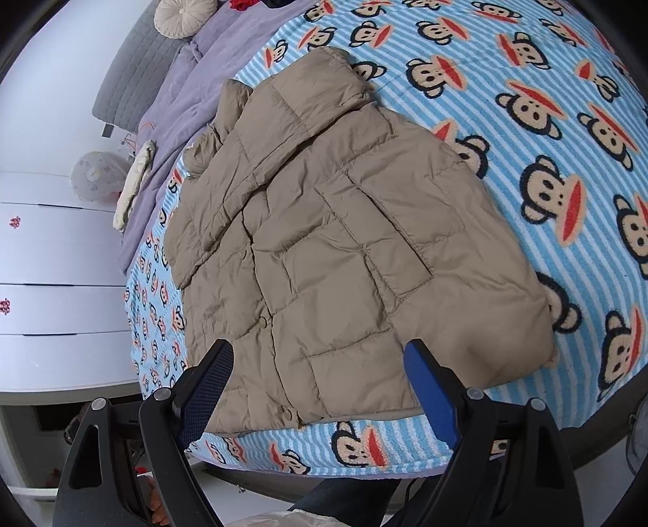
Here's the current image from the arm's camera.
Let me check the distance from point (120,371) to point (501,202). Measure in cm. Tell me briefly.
The segment joining point (120,371) and point (501,202) has a length of 207.4 cm.
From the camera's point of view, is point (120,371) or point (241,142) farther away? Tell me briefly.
Between point (241,142) and point (120,371), the object deeper in the scene is point (120,371).
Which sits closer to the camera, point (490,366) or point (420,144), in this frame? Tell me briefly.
Of point (490,366) and point (420,144), the one in front from the camera's view is point (490,366).
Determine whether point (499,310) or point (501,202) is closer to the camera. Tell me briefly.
Between point (499,310) and point (501,202), the one that comes first in depth is point (499,310).
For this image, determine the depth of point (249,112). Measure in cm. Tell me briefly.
In this image, the depth of point (249,112) is roughly 32.6 cm.
